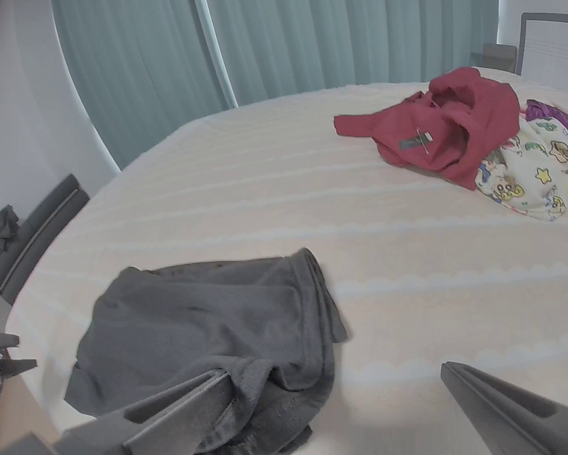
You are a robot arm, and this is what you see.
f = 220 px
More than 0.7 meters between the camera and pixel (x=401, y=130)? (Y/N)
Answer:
N
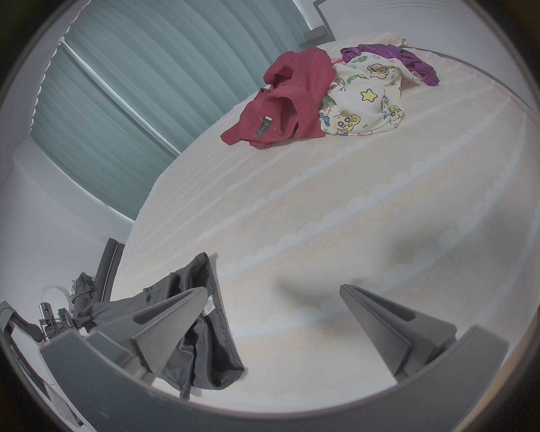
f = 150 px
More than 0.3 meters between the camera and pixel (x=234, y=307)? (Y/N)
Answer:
N
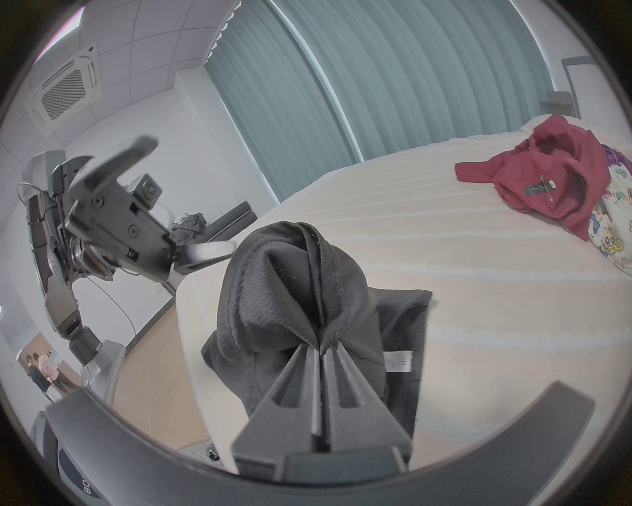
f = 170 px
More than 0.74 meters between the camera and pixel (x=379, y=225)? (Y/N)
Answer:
N
